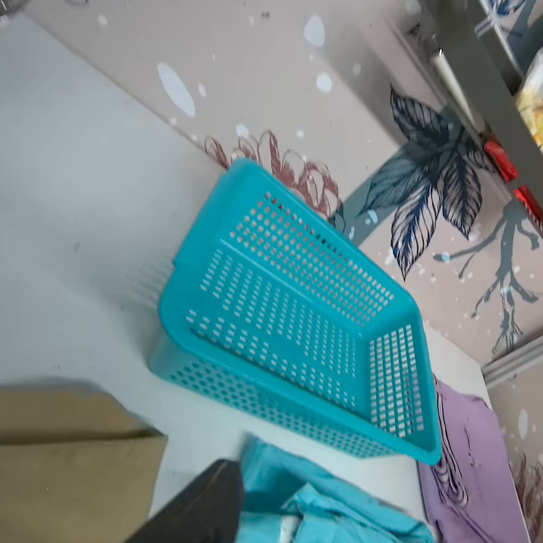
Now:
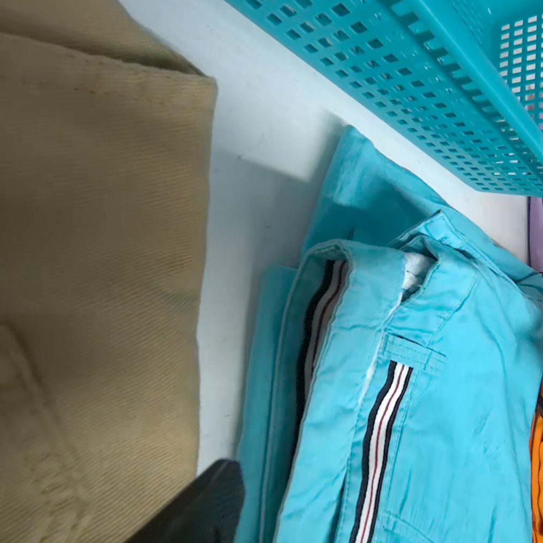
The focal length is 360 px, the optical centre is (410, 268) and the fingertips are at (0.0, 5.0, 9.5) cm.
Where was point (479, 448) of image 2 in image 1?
out of view
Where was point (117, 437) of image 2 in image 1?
out of view
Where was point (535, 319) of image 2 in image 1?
out of view
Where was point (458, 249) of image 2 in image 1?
[327, 509]
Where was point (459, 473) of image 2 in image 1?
out of view
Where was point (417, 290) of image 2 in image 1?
out of view
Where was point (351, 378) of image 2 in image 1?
out of view
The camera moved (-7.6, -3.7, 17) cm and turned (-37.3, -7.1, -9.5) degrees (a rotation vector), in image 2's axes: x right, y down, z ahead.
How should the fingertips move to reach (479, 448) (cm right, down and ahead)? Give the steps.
Same point in image 1: out of view, so can't triangulate
Estimated depth ≈ 25.8 cm
Right of the camera ≈ 5.0 cm
Down from the camera ≈ 12.1 cm
Offset = (right, down, depth) - fingertips = (5.0, 12.1, 25.8) - (0.0, 5.0, 9.5) = (5.0, 7.1, 16.3) cm
Would the fingertips close on that exact spot? no
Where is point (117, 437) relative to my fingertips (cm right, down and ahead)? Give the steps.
Same point in image 1: out of view, so can't triangulate
Estimated depth ≈ 12.0 cm
Right of the camera ≈ -9.8 cm
Down from the camera ≈ 5.3 cm
Offset = (right, down, depth) - fingertips = (-9.8, 5.3, 12.0) - (0.0, 5.0, 9.5) = (-9.8, 0.3, 2.5) cm
Would the fingertips close on that exact spot? no
